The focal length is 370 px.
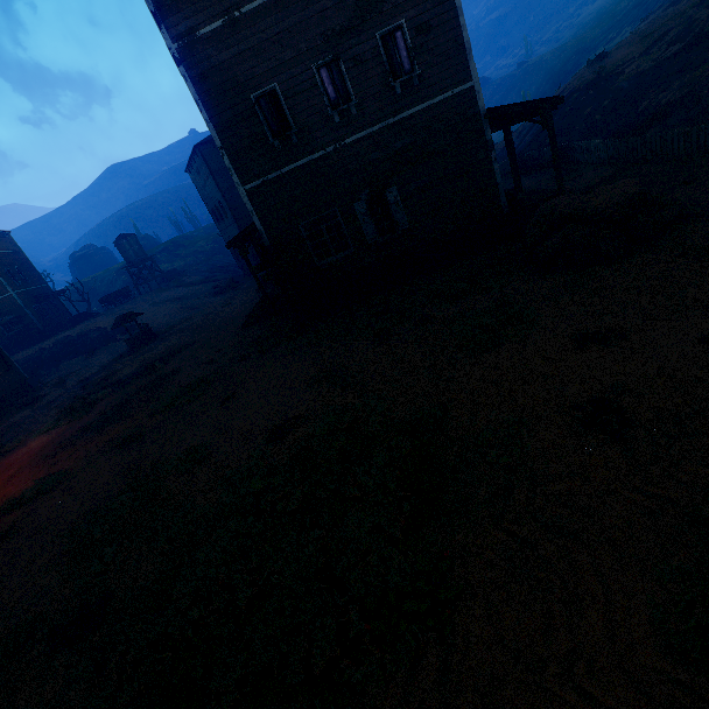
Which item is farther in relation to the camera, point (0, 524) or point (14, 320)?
point (14, 320)

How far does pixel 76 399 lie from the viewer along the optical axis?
16852mm

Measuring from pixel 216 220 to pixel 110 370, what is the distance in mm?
20503

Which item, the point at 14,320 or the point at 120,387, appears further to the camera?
the point at 14,320

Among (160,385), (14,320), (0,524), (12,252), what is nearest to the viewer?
(0,524)

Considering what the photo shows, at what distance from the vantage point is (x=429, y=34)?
34.7ft

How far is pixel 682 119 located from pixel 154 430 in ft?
74.5

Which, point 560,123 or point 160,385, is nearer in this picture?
point 160,385

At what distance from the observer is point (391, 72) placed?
1107 centimetres

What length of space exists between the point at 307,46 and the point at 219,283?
26.9 metres

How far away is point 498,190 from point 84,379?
82.1 feet

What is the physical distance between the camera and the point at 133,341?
2552 cm

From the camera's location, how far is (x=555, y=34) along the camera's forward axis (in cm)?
7296

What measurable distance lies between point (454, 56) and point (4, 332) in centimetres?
4445

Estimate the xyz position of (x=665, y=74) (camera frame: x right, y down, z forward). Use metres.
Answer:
(16.53, -14.93, 19.36)

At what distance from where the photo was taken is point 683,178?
1133 centimetres

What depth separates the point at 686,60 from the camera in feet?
61.2

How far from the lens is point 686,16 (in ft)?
68.2

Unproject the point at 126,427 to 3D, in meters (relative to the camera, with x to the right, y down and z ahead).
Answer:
(-7.32, 2.32, 12.18)

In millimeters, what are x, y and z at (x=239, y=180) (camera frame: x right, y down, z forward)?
(-3685, -5651, 12050)

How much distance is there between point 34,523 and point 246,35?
1382 cm

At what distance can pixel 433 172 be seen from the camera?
473 inches

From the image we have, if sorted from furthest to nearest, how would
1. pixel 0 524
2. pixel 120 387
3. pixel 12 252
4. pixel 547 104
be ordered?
pixel 12 252, pixel 120 387, pixel 547 104, pixel 0 524
